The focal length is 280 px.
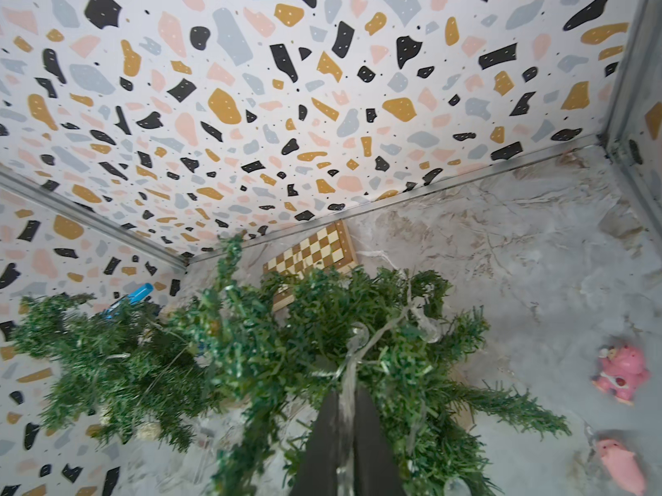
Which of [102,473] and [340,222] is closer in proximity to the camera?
[340,222]

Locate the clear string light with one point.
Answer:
[358, 339]

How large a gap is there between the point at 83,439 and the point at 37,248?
46.2 cm

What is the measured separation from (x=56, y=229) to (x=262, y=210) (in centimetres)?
53.1

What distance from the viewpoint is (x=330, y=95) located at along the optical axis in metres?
0.489

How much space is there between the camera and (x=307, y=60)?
446 millimetres

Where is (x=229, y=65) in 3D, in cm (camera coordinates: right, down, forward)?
(-16.4, -27.9, 46.2)

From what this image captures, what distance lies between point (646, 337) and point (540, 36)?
1.357 feet

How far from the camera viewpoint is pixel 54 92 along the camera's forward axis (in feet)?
1.723

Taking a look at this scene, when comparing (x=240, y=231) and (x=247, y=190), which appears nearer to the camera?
(x=247, y=190)

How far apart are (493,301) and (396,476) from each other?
0.465m

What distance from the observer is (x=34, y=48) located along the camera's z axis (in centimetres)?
46.5

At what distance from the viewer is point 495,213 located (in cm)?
50.8

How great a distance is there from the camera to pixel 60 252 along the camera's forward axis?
76.8 cm

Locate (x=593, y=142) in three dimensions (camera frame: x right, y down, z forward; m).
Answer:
(0.484, -0.182, 0.483)

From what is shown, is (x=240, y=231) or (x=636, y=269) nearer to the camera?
(x=636, y=269)

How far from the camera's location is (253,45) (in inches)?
17.14

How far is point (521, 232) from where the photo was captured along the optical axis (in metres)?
0.470
